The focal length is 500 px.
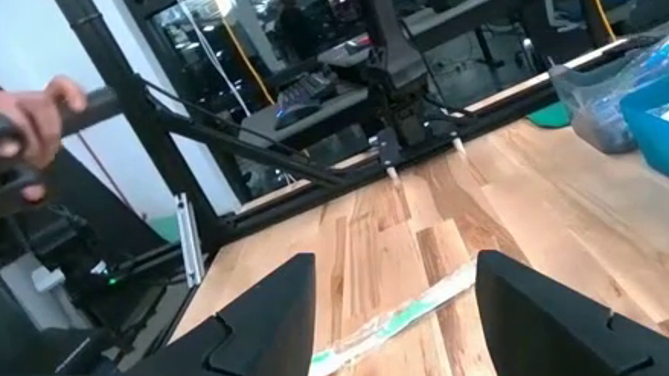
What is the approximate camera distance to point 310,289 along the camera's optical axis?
92 mm

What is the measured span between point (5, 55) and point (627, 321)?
3.996m

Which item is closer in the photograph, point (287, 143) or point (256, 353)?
point (256, 353)

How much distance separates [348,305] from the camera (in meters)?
0.479

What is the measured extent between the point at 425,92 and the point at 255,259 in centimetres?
35.2

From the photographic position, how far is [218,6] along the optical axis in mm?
3633

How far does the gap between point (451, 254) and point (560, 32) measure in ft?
11.186

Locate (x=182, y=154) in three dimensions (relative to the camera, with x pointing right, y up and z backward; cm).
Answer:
(-23.8, 5.3, -78.6)

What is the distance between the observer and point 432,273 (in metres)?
0.461

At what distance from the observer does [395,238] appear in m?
0.561

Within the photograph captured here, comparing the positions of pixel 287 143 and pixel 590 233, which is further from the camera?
pixel 287 143

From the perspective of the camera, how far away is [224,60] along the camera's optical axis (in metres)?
3.721

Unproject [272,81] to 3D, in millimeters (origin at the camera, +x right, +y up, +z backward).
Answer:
(-463, 801, -3731)

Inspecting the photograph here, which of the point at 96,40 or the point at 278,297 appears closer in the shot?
the point at 278,297

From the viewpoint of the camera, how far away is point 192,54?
3.719 meters

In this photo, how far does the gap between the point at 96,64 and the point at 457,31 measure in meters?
0.794

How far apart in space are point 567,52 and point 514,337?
12.414 ft

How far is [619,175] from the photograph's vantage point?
1.511 feet

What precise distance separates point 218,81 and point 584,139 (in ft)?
11.513

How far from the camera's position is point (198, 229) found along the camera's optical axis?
795 mm

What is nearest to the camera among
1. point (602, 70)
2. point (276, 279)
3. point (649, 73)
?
point (276, 279)

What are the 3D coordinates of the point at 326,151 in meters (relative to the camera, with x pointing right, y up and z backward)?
(-0.015, 0.079, -1.071)

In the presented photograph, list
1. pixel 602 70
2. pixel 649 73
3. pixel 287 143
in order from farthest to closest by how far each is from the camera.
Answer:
pixel 287 143 → pixel 602 70 → pixel 649 73
